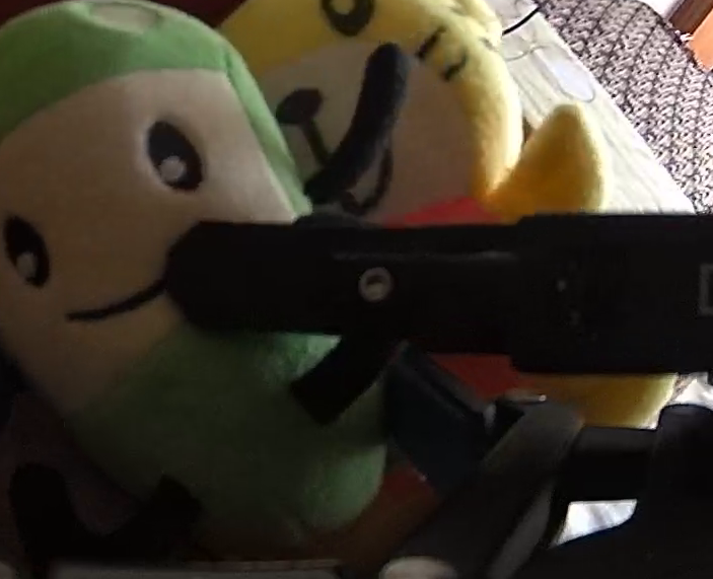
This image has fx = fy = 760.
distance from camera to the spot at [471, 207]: 21.0 cm
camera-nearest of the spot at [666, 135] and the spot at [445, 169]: the spot at [445, 169]
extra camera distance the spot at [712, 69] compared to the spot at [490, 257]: 157.1 cm
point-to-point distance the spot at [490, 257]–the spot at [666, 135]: 100.6 cm
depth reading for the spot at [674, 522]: 7.5 cm
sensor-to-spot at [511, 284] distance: 9.8 cm
